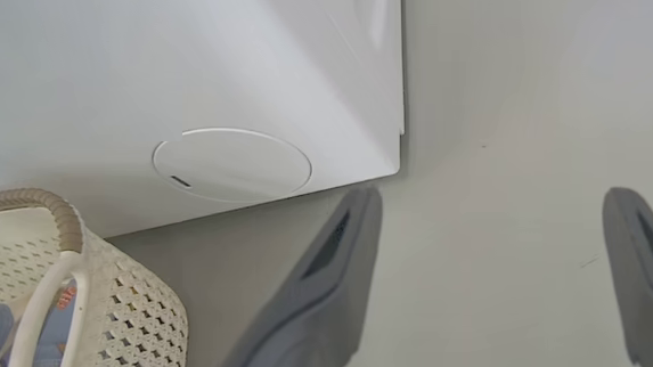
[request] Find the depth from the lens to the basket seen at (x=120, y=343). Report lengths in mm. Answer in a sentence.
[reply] Looking through the camera, the basket seen at (x=120, y=343) is about 415mm away.
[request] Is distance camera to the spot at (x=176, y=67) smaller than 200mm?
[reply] No
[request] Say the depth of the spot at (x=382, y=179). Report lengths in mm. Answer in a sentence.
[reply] In this image, the depth of the spot at (x=382, y=179) is roughly 474mm.
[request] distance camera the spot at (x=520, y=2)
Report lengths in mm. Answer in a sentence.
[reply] In camera coordinates, the spot at (x=520, y=2) has a depth of 492mm.
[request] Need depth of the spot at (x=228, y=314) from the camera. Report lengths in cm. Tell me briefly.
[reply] The camera is separated from the spot at (x=228, y=314) by 48.6cm.
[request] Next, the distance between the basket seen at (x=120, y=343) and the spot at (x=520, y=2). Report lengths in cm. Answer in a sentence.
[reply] The straight-line distance between the basket seen at (x=120, y=343) and the spot at (x=520, y=2) is 41.0cm.
